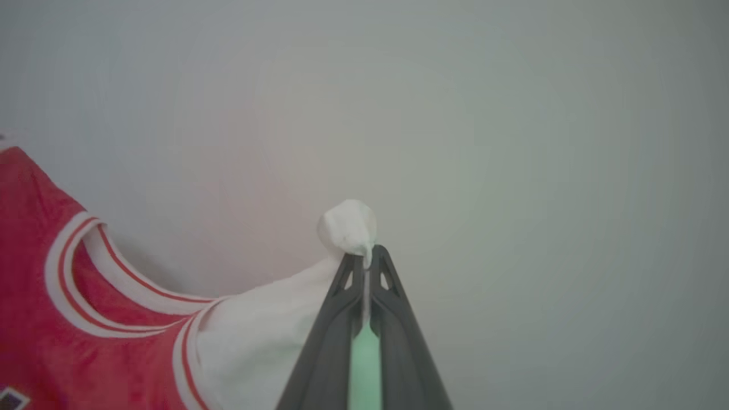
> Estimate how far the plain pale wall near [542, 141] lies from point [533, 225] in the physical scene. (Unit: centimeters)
6.4 cm
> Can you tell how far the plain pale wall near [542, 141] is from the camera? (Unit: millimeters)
207 mm
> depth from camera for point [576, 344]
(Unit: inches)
7.7 in
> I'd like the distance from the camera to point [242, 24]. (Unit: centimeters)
21.6 cm
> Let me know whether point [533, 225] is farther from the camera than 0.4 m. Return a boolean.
False
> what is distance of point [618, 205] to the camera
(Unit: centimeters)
19.4 cm
